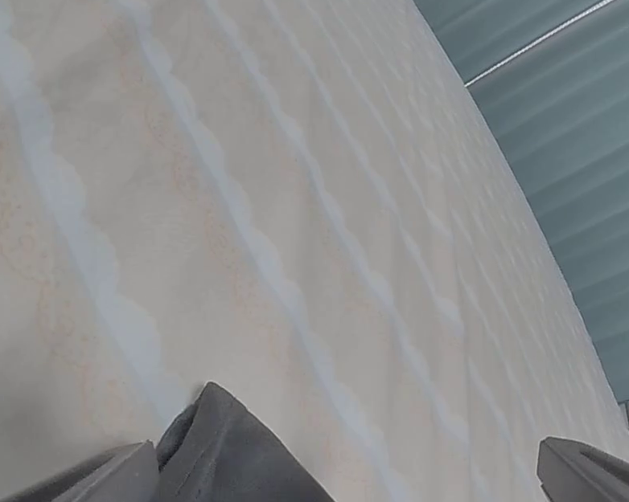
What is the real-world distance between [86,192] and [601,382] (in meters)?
1.109

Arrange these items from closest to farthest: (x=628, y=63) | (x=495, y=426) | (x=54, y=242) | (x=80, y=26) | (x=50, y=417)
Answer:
(x=50, y=417) → (x=54, y=242) → (x=80, y=26) → (x=495, y=426) → (x=628, y=63)

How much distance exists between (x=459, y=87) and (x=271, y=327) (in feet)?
2.866

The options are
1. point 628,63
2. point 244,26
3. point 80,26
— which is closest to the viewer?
point 80,26

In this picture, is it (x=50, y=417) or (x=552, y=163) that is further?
(x=552, y=163)

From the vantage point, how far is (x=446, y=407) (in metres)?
0.262

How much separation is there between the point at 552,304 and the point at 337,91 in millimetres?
590

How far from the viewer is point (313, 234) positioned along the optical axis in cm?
23.2

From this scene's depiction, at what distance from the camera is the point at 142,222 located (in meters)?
0.154

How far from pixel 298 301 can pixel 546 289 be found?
662 mm

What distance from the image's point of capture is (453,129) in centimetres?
61.5

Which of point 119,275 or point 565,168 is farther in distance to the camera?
point 565,168

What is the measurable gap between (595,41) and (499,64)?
0.994 ft

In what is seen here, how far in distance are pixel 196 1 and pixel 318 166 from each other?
0.134 meters

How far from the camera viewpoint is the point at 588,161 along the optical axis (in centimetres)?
111.4

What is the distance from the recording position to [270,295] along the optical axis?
0.190 meters

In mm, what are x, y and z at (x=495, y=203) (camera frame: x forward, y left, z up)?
(636, -293, 77)

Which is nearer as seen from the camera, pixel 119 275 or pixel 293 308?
pixel 119 275

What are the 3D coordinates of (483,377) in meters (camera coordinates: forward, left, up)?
(0.326, -0.141, -0.107)

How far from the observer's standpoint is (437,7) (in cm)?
118.9

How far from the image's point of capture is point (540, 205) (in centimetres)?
123.1

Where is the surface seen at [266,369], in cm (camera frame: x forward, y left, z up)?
(17.0, 2.0, -4.9)

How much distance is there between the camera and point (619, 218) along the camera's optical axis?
1.113m
